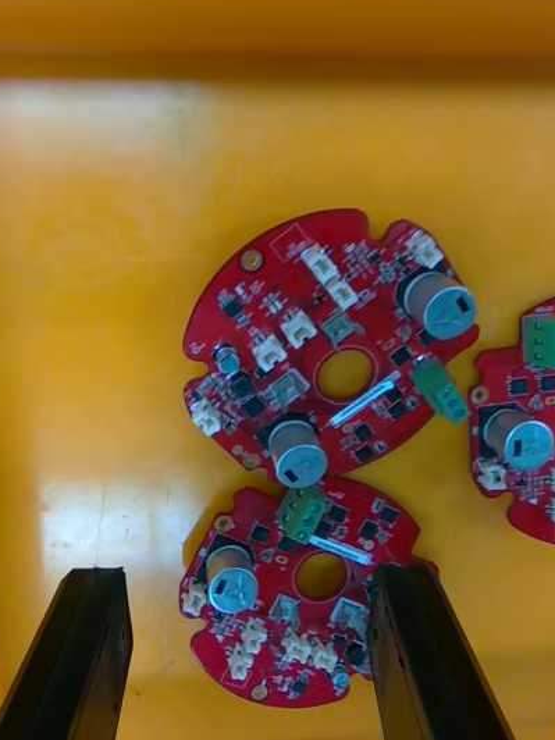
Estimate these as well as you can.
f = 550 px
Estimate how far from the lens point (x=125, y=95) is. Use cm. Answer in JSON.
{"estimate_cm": 14.4}
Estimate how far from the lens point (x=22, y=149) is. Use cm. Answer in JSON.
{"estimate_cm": 14.7}
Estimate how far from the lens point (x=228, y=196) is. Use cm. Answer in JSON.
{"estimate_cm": 15.8}
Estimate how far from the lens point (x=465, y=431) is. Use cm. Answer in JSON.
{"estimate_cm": 19.6}
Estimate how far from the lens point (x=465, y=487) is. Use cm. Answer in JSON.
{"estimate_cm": 20.5}
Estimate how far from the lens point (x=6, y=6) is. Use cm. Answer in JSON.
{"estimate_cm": 10.6}
